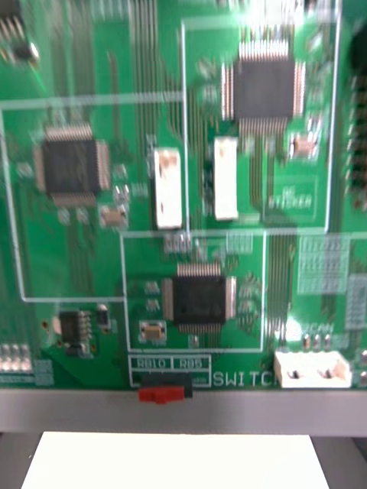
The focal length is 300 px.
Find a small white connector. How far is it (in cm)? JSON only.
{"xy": [314, 370], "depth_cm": 5.5}
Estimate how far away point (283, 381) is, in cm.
5.4
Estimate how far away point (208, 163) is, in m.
0.052
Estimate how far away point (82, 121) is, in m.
0.052
